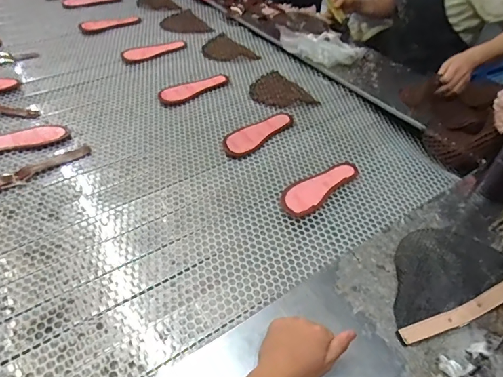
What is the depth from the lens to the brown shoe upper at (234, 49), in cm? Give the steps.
Opposite edges: (218, 34), (259, 59)
Actual size parallel to the image plane ≈ 16.2 cm
Size in the image = √((259 − 218)² + (59 − 34)²) = 48 px
Focal length ≈ 400 px
Depth = focal length × actual size / size in the image = 400 × 16.2 / 48 = 135.0 cm
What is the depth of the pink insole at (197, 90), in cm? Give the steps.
Opposite edges: (158, 100), (229, 81)
Actual size parallel to the image plane ≈ 20.7 cm
Size in the image = √((229 − 158)² + (100 − 81)²) = 73 px
Depth = focal length × actual size / size in the image = 400 × 20.7 / 73 = 113.4 cm
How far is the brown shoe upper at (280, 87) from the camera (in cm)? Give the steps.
Opposite edges: (267, 72), (317, 105)
Actual size parallel to the image plane ≈ 17.6 cm
Size in the image = √((317 − 267)² + (105 − 72)²) = 60 px
Depth = focal length × actual size / size in the image = 400 × 17.6 / 60 = 117.3 cm
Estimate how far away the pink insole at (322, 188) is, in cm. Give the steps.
Opposite edges: (282, 208), (356, 168)
Actual size parallel to the image plane ≈ 18.5 cm
Size in the image = √((356 − 282)² + (208 − 168)²) = 84 px
Depth = focal length × actual size / size in the image = 400 × 18.5 / 84 = 88.1 cm
